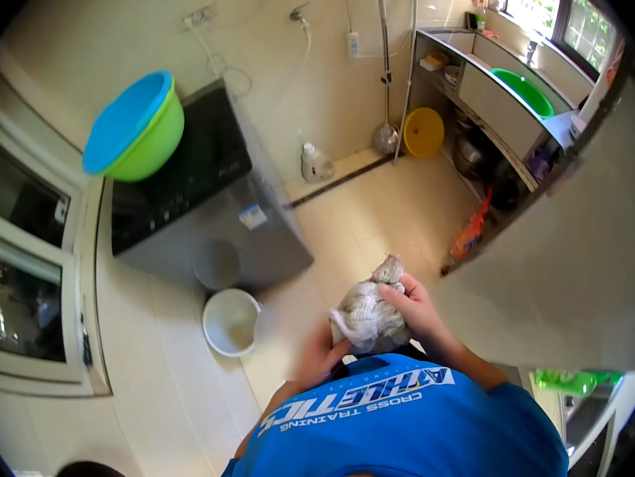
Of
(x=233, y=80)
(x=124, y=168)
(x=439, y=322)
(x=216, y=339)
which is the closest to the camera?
(x=439, y=322)

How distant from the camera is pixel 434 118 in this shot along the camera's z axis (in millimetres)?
1374

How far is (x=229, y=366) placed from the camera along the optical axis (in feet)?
3.661

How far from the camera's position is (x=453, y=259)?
46.37 inches

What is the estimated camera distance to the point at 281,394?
0.305 meters

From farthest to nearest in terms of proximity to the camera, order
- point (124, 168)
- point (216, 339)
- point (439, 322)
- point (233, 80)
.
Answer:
point (216, 339), point (233, 80), point (124, 168), point (439, 322)

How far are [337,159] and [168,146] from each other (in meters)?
1.260

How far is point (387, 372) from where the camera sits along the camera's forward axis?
0.820 feet

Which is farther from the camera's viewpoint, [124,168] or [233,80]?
[233,80]

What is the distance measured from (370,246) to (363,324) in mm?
1122

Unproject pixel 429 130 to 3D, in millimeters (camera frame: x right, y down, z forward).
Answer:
(788, -761, 1474)

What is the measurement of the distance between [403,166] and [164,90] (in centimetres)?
149.5

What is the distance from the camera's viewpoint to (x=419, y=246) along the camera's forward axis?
4.624 feet

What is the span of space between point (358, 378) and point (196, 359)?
919 millimetres

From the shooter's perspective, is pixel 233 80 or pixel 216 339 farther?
pixel 216 339

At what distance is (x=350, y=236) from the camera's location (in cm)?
140.6

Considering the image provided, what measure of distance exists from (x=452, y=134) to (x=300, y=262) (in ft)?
4.508

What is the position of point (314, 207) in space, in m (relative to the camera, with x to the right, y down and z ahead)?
(-0.016, -0.193, 1.500)

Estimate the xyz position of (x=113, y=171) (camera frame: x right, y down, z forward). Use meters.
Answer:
(-0.505, -0.174, 0.430)

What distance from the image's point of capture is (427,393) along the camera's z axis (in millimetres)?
199

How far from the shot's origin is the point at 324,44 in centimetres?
81.8

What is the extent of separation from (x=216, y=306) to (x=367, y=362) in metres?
0.968
